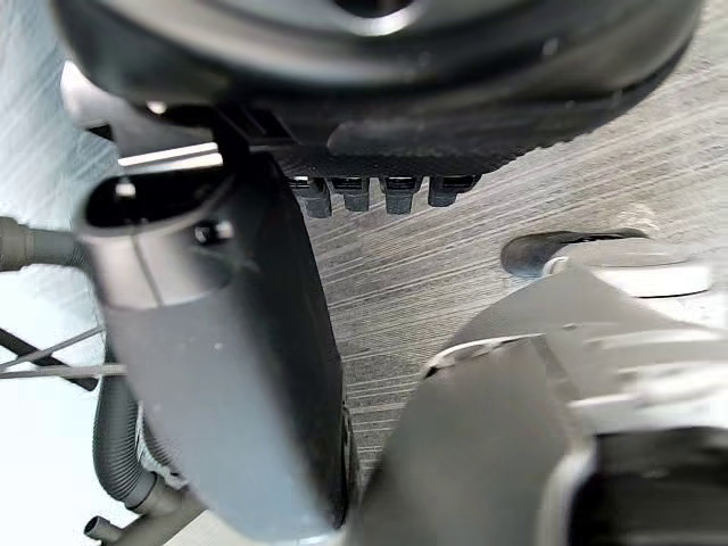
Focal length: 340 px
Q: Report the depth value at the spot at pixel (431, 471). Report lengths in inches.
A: 3.2 in
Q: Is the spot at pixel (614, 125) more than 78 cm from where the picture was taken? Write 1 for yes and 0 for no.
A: 0
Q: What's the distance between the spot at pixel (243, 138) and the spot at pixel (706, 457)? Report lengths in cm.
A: 10.7 cm
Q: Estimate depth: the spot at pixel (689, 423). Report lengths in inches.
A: 2.9 in
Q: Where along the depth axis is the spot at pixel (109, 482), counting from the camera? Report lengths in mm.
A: 470 mm
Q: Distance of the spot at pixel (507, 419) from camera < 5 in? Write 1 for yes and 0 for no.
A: 1
